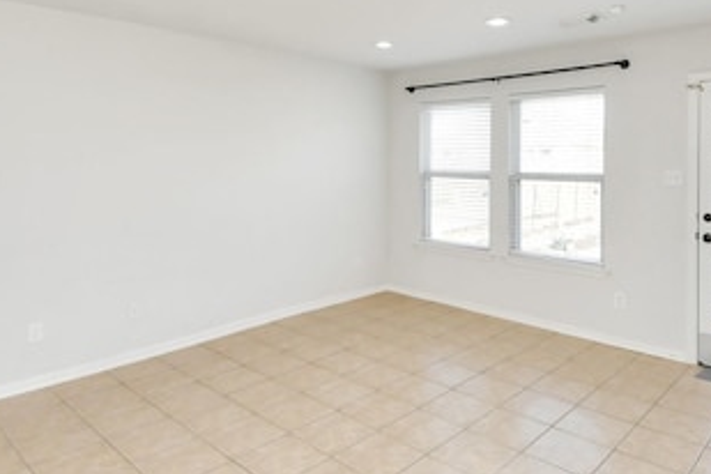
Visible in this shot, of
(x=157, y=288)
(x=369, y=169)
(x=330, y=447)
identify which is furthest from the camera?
(x=369, y=169)

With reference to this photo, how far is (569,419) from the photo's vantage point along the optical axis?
3.16 m

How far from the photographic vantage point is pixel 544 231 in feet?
15.6

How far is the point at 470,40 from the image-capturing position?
4149 mm

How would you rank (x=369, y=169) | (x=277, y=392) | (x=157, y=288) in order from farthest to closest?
1. (x=369, y=169)
2. (x=157, y=288)
3. (x=277, y=392)

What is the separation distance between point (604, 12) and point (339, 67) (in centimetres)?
280

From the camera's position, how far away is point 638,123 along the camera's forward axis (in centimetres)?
389

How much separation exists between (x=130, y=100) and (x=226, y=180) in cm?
100

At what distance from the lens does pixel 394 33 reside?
13.0ft

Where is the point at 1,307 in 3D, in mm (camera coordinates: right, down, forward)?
(-2196, 395, 3764)

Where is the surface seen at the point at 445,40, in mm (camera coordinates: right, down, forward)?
(766, -1637, 4169)

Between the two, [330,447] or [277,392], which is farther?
[277,392]

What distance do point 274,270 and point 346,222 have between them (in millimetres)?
960

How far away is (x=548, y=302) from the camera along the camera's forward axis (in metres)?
4.69

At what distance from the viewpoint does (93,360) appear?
165 inches

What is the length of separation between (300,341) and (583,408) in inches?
89.8

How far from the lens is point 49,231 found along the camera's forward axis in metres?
3.89

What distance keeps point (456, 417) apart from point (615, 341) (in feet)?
5.94

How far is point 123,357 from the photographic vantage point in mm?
4323

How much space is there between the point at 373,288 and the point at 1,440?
3.54m

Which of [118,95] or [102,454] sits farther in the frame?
[118,95]

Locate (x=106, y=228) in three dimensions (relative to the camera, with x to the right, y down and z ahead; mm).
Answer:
(-1749, -104, 4127)

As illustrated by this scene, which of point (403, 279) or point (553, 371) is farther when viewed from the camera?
point (403, 279)
